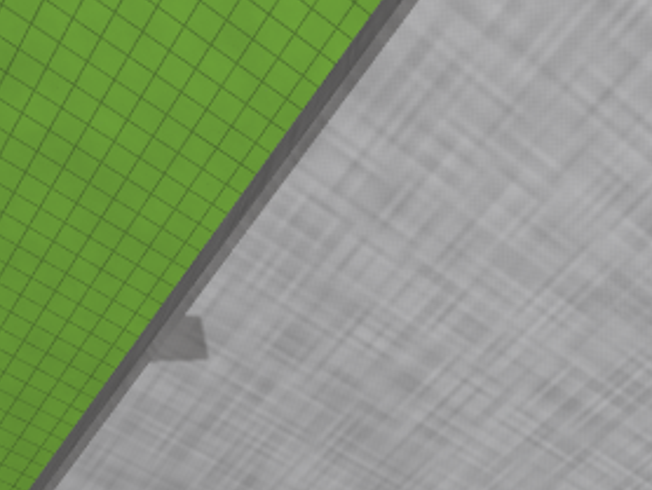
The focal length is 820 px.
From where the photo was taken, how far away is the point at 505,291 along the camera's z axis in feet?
0.570

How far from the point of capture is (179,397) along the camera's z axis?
193mm

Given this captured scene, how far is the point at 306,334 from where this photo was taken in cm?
18.2

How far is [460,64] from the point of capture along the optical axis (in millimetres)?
152

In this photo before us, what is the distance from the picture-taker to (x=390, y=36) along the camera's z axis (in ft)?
0.496

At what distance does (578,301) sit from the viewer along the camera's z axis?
0.173 meters

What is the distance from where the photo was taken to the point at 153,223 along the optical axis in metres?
0.877

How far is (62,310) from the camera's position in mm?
936
